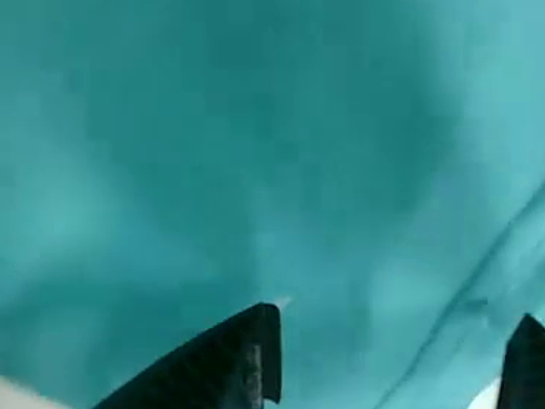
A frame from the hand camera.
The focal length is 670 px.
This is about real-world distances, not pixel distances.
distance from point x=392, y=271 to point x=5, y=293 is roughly 9 centimetres
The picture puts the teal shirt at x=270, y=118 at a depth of 14 centimetres.
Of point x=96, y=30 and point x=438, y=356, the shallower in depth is point x=96, y=30.
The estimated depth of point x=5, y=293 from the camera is 16 centimetres.
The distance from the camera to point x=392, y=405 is 17 centimetres.
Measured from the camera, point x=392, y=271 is 15 centimetres away.
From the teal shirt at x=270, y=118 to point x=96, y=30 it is 4 centimetres.
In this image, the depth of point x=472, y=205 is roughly 15 centimetres.
